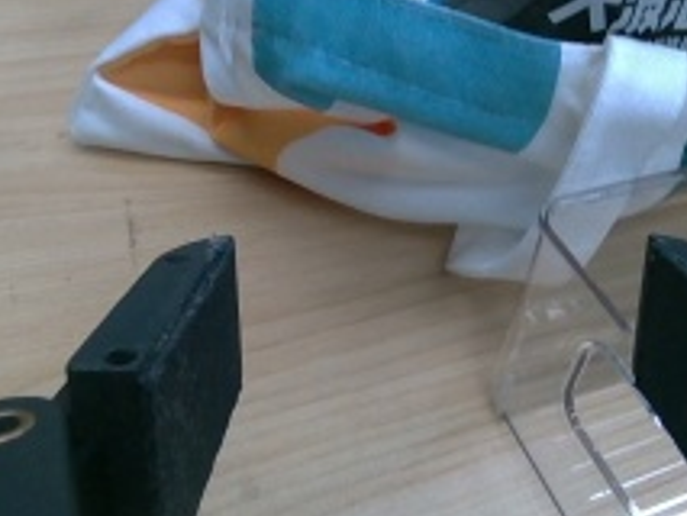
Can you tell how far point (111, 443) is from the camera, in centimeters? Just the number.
7.2
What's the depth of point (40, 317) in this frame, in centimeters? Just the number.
24.6
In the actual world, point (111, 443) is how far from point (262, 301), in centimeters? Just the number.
18.5
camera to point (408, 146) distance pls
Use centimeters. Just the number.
22.6
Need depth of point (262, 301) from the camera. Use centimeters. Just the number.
25.7
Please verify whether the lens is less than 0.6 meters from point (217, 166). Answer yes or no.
Yes
